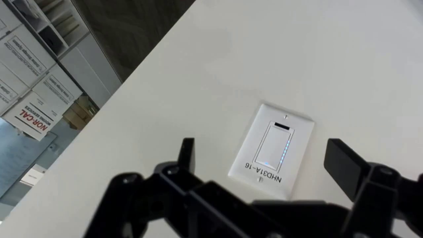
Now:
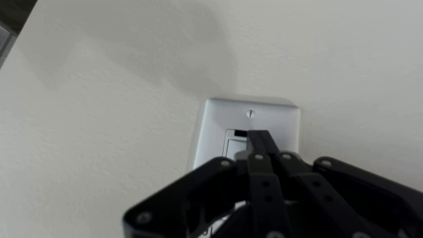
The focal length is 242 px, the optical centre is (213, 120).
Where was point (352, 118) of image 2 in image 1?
[343, 135]
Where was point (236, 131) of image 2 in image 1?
[275, 122]
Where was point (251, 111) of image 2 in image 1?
[286, 115]
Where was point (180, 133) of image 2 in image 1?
[243, 116]
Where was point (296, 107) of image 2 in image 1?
[312, 121]
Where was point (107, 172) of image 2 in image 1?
[197, 125]
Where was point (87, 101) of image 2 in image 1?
[193, 86]
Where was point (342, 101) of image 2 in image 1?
[340, 125]
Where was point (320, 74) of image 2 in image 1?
[331, 108]
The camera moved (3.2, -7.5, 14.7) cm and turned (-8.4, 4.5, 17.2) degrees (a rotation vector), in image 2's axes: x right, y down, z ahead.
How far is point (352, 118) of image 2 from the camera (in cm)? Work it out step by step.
Same point in image 1: (343, 135)
Lens distortion: small
With the camera's turn undone = (343, 135) rotated by (8.4, -4.5, -17.2) degrees = (315, 65)
Parallax in y = 65 - 118 = -53 px
Pixels from centre = 65 - 120 = -55 px
Depth = (focal length × move down - pixels from centre × move ahead) / parallax = (242 × (-7.5) - (-55) × 14.7) / (-53) = (-1815 - (-808.5)) / (-53) = -1006.5 / (-53) = 19.0 cm
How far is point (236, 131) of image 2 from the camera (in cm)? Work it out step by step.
Same point in image 1: (275, 122)
Lens distortion: small
With the camera's turn undone = (275, 122) rotated by (8.4, -4.5, -17.2) degrees = (249, 71)
Parallax in y = 71 - 131 = -60 px
Pixels from centre = 71 - 120 = -49 px
Depth = (focal length × move down - pixels from centre × move ahead) / parallax = (242 × (-7.5) - (-49) × 14.7) / (-60) = (-1815 - (-720.3)) / (-60) = -1094.7 / (-60) = 18.2 cm
